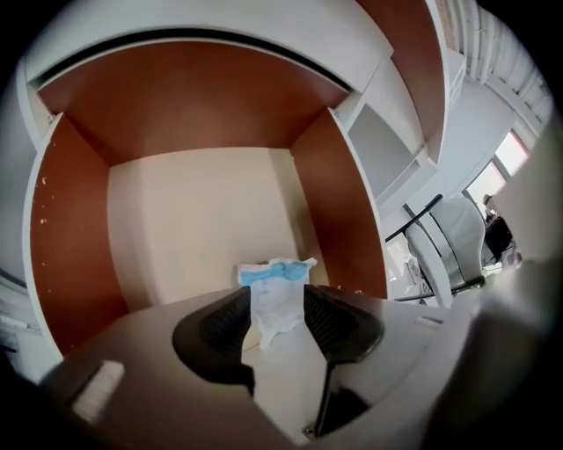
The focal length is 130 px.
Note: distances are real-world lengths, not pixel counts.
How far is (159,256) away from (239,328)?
0.115 metres

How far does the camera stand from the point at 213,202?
14.6cm

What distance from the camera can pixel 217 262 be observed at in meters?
0.141

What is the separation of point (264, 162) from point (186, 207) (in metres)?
0.123

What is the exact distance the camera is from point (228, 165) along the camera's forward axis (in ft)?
0.529

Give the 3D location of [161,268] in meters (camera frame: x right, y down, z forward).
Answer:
(-0.128, 0.048, 0.112)

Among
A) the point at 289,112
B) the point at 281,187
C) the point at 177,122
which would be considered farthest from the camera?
the point at 281,187

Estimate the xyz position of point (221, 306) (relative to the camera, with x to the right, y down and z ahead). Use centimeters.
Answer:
(-3.3, 4.6, 6.4)

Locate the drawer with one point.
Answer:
(71,256)

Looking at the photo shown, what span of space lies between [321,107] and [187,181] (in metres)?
0.187

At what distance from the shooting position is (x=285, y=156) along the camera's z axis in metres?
0.205

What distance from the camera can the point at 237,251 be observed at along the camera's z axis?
15.3cm

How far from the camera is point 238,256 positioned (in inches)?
5.99

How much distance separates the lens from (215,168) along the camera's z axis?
15.2 cm

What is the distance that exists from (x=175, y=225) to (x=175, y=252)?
0.098 feet

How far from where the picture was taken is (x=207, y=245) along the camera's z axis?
13.9 centimetres

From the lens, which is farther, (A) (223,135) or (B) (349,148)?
(A) (223,135)

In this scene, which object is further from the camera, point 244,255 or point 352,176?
point 244,255
